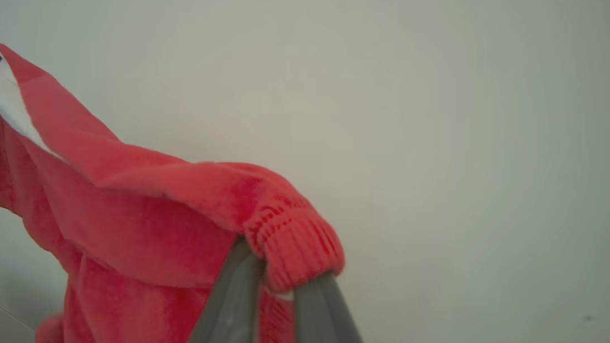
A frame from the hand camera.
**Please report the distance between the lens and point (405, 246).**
10.6 in.

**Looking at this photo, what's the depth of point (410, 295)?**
10.8 in.

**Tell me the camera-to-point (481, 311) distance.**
10.1 in.

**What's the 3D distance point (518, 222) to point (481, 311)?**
3.7 in.

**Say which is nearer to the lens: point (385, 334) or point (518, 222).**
Point (518, 222).

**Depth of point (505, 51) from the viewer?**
9.7 in.

